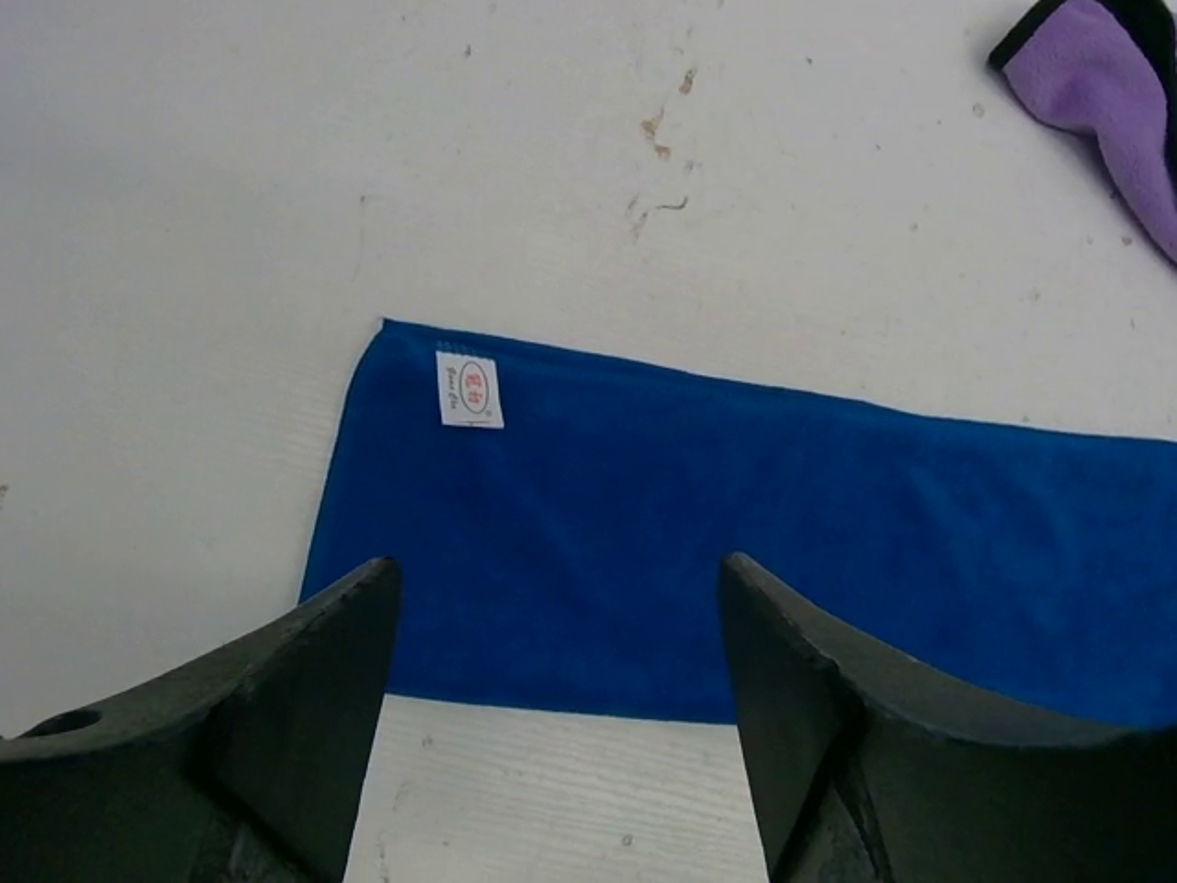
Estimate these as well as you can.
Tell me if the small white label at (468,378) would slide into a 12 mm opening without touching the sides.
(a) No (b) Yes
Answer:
a
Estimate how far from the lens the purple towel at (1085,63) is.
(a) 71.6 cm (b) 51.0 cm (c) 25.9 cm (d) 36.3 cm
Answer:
d
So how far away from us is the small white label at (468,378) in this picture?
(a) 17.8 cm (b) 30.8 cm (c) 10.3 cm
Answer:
b
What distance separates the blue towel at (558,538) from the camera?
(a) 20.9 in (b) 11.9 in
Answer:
b
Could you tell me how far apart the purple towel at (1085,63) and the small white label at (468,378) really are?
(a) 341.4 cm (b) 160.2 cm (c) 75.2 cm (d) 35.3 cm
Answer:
d
